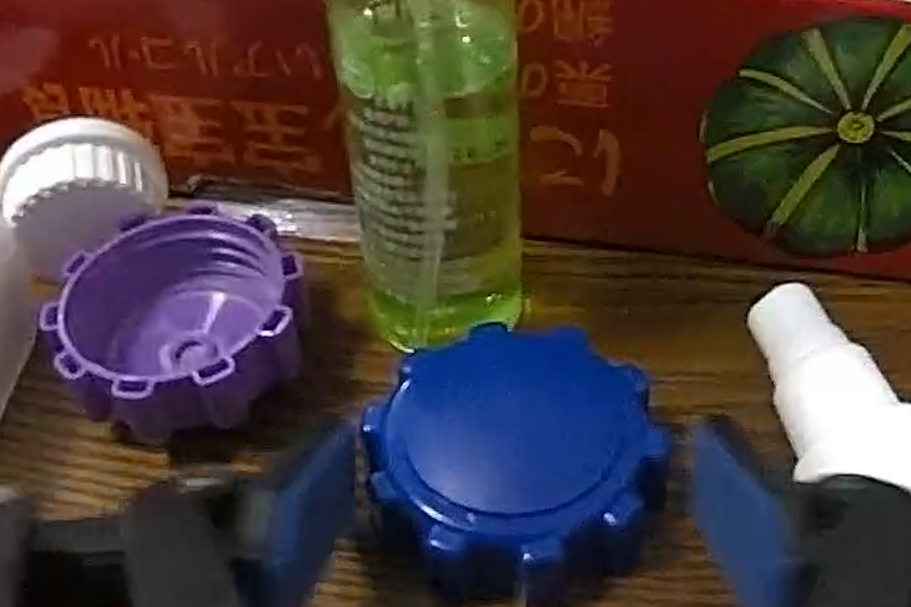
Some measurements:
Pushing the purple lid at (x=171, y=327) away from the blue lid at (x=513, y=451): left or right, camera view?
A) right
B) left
B
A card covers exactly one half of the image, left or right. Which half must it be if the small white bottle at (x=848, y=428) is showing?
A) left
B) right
A
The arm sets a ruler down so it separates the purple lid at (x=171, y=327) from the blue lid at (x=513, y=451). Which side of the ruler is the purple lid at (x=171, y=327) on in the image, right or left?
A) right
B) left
B
